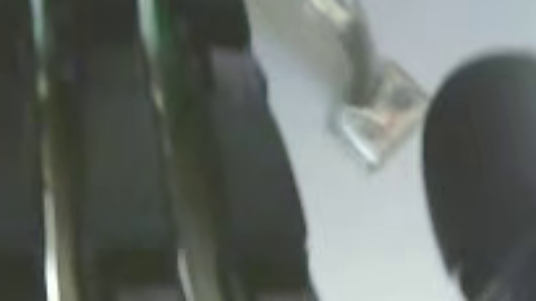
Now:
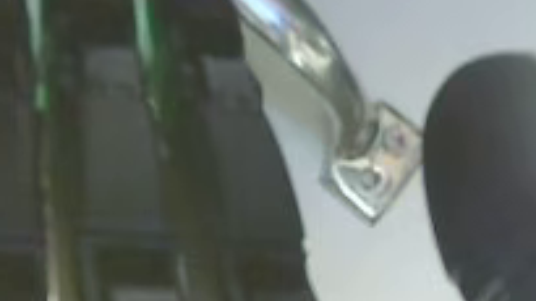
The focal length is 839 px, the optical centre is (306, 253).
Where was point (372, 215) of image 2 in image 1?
[375, 163]
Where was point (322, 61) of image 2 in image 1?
[343, 14]
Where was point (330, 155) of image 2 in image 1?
[339, 102]
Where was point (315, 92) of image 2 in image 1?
[332, 40]
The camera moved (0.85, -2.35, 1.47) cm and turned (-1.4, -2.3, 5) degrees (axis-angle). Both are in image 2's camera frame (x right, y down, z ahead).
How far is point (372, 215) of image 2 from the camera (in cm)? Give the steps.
Same point in image 1: (375, 163)
Lens distortion: small
With the camera's turn undone = (375, 163) rotated by (1.4, 2.3, -5) degrees = (400, 135)
Shift in y = 135 − 215 = -80 px
Pixels from centre = 135 − 253 = -118 px
Depth = (focal length × move down − pixels from centre × move ahead) / shift = (839 × (-2.35) − (-118) × 1.47) / (-80) = (-1971.65 − (-173.46)) / (-80) = -1798.19 / (-80) = 22.5 cm
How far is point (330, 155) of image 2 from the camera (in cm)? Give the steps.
Same point in image 1: (339, 102)
Lens distortion: small
With the camera's turn undone = (339, 102) rotated by (1.4, 2.3, -5) degrees = (359, 77)
Shift in y = 77 − 155 = -78 px
Pixels from centre = 77 − 253 = -176 px
Depth = (focal length × move down − pixels from centre × move ahead) / shift = (839 × (-2.35) − (-176) × 1.47) / (-78) = (-1971.65 − (-258.72)) / (-78) = -1712.93 / (-78) = 22.0 cm
